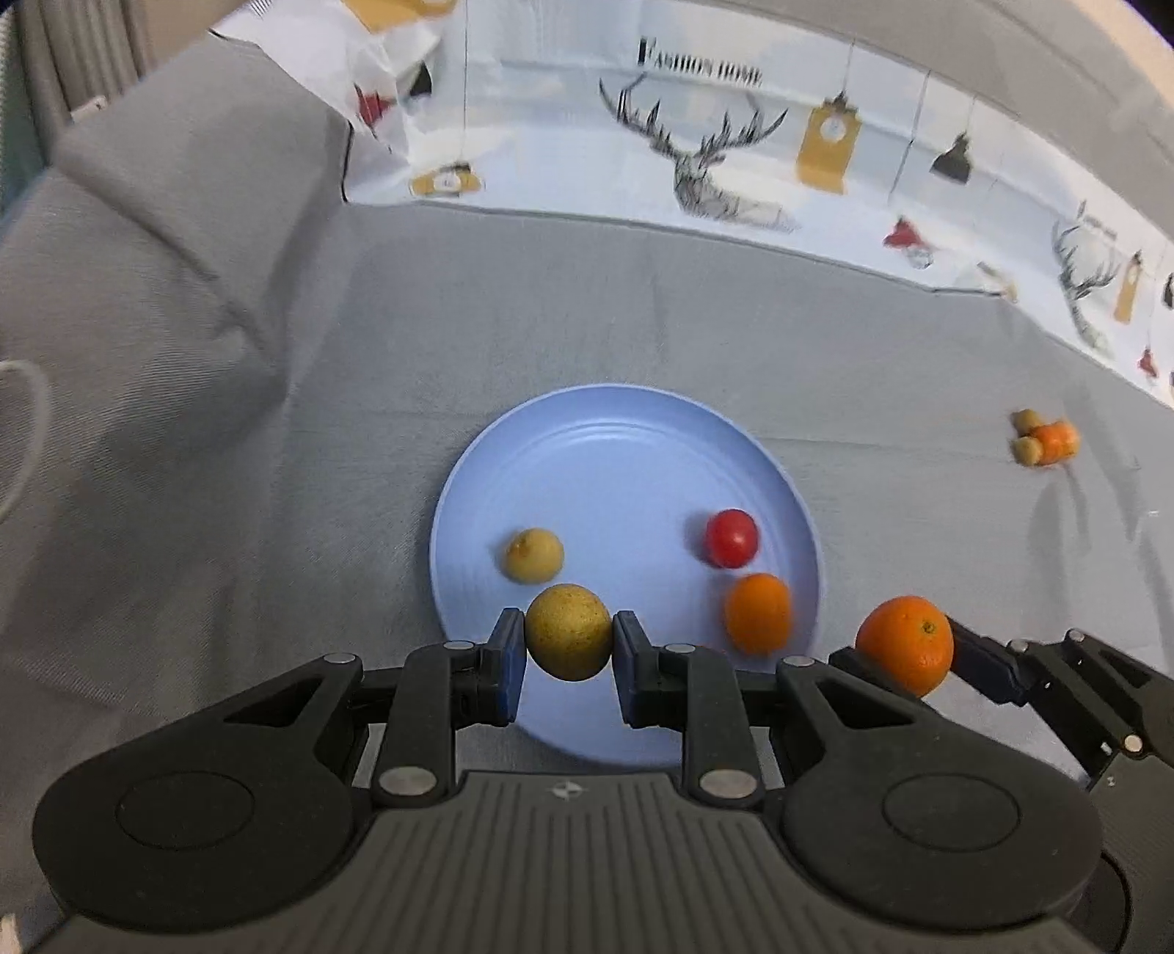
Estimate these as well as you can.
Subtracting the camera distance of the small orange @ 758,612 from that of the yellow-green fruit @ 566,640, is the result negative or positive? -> negative
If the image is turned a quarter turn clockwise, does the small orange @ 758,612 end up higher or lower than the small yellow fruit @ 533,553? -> lower
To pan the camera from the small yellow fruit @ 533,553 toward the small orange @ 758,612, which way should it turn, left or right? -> right
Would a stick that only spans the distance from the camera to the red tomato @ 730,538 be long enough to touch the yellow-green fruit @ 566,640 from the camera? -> yes
